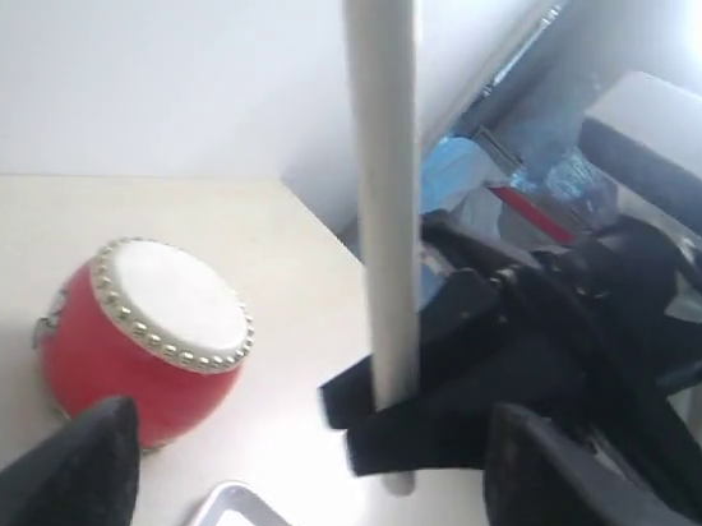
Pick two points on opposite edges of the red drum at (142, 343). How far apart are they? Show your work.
Actual span ≈ 13.4 cm
Edge pixels: (61, 287), (223, 399)
Span in the image = √((223 − 61)² + (399 − 287)²) = 197 px
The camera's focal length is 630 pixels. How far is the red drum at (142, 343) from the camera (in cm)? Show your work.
Depth = focal length × actual span / span in the image = 630 × 13.4 / 197 = 42.9 cm
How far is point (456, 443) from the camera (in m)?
0.17
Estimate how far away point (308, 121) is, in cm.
99.2
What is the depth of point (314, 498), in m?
0.54
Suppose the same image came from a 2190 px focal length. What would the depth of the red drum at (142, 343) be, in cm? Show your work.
Depth = focal length × actual span / span in the image = 2190 × 13.4 / 197 = 149.0 cm
